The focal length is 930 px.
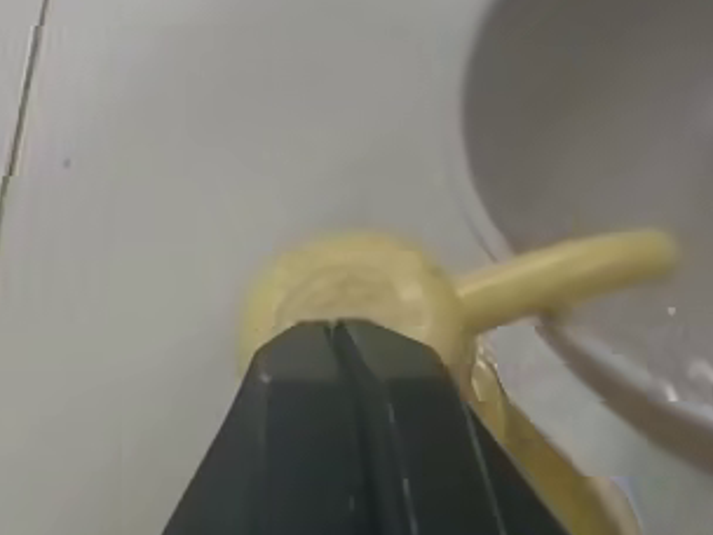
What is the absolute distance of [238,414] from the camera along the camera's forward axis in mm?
74

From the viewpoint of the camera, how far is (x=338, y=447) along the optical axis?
6.8 centimetres

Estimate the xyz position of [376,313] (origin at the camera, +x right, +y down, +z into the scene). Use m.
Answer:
(0.002, 0.005, 0.106)

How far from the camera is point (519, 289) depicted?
117 millimetres

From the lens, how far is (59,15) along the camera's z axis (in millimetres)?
523

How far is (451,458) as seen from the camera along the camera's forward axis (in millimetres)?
67

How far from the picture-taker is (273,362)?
0.078 metres

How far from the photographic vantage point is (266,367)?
0.077m

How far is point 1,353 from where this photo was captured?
0.391 m

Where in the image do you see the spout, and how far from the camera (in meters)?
[568,266], 0.118 meters

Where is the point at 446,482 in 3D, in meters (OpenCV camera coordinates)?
(0.006, 0.015, 0.065)
